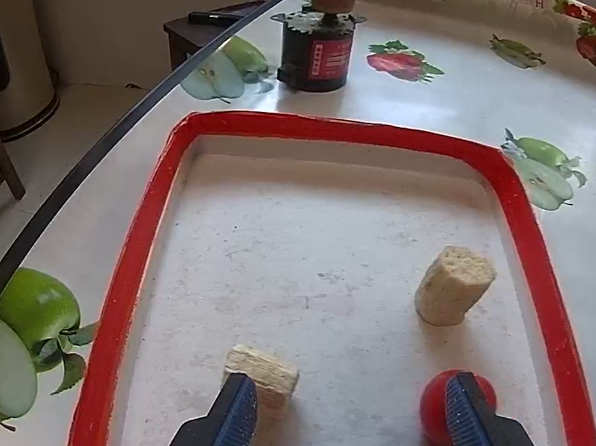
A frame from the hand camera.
1. To remove the red tomato located at column 432, row 402 from the shot by discarding one half, left or right, which half goes?
right
2. After exchanging the two side halves of this picture, would the left half contain the beige block located at column 459, row 277?
yes
3. If each object's y is its pixel distance from the top edge of the image, which is farther from zero, the red tomato located at column 432, row 402 or the beige block located at column 459, row 277?
the red tomato
